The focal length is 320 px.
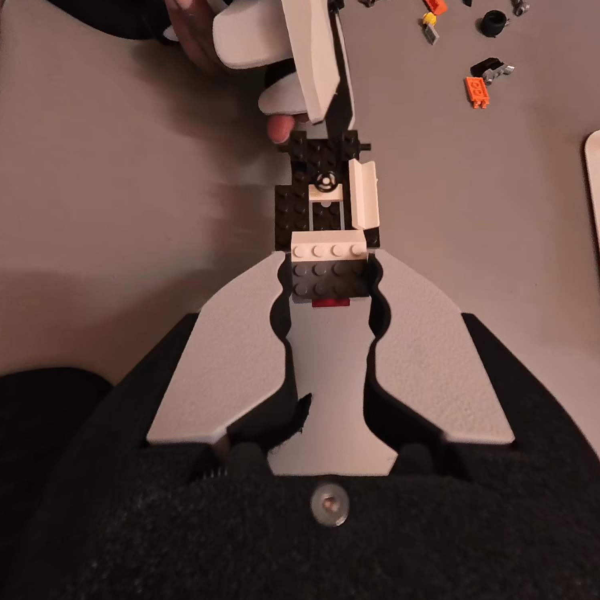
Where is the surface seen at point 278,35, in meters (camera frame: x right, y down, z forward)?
(-0.009, -0.122, 0.140)

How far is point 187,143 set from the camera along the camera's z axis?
23.4 centimetres

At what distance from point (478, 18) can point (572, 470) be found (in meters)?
0.393

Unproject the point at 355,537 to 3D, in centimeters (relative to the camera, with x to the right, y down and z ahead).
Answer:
(0.8, 3.3, 4.8)

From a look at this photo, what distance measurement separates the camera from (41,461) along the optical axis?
0.180 metres

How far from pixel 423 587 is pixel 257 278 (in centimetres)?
8.6

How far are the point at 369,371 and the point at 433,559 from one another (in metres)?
0.037

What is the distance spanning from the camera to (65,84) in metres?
0.234

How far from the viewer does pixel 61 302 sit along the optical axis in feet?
0.694

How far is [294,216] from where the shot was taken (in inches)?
5.78

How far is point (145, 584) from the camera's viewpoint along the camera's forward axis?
1.85 inches

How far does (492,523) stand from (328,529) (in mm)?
24

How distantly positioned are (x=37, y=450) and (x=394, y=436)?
0.189 metres

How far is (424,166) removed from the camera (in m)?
0.246

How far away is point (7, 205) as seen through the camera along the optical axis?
218 millimetres

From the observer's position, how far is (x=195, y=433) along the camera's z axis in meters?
0.067

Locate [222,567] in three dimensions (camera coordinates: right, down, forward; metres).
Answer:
(-0.010, 0.035, 0.047)

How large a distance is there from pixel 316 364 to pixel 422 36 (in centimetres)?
30.2
